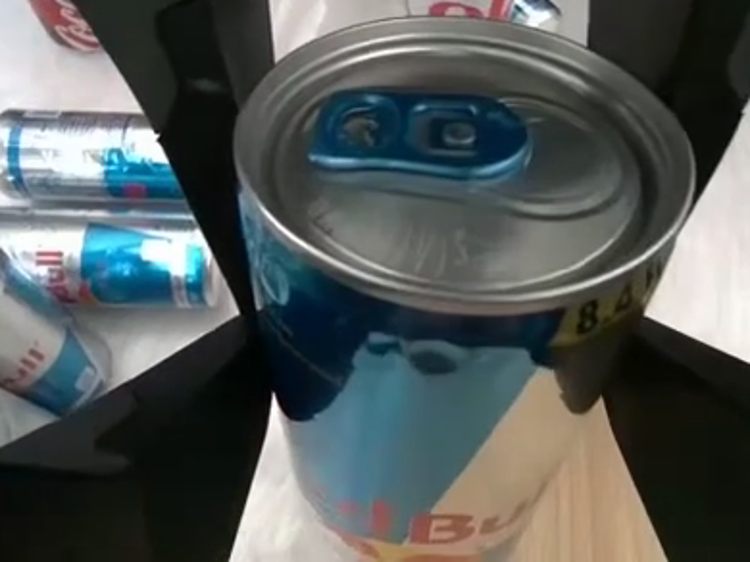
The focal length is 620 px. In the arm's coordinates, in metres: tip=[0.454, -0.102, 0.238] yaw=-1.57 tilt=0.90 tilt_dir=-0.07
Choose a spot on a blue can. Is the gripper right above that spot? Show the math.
Blue can: pixel (64, 156)
Going straight down, the gripper lands at: (432, 330)
Error right in the picture: about -0.169 m
Error up in the picture: about 0.170 m
Picture right, in the arm's axes = (cos(yaw), sin(yaw)) = (cos(-1.57), sin(-1.57)) = (0.001, -1.000)
Picture up, in the arm's axes = (-sin(yaw), cos(yaw)) = (1.000, 0.001)
Move = error right * picture right + error up * picture up = -0.169 * (0.001, -1.000) + 0.170 * (1.000, 0.001) = (0.170, 0.169) m
New position = tip + move = (0.454, -0.102) + (0.170, 0.169) = (0.624, 0.067) m
Distance to move = sqrt(0.170^2 + 0.169^2) = 0.240 m
Lined up (within 0.02 m)? 0.240 >= 0.02, so no
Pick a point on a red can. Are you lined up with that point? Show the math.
Red can: pixel (58, 25)
Going straight down, the gripper lands at: (432, 330)
Error right in the picture: about -0.208 m
Error up in the picture: about 0.288 m
Picture right, in the arm's axes = (cos(yaw), sin(yaw)) = (cos(-1.57), sin(-1.57)) = (0.001, -1.000)
Picture up, in the arm's axes = (-sin(yaw), cos(yaw)) = (1.000, 0.001)
Move = error right * picture right + error up * picture up = -0.208 * (0.001, -1.000) + 0.288 * (1.000, 0.001) = (0.288, 0.208) m
New position = tip + move = (0.454, -0.102) + (0.288, 0.208) = (0.742, 0.106) m
Distance to move = sqrt(0.288^2 + 0.208^2) = 0.355 m
Lined up (within 0.02 m)? 0.355 >= 0.02, so no
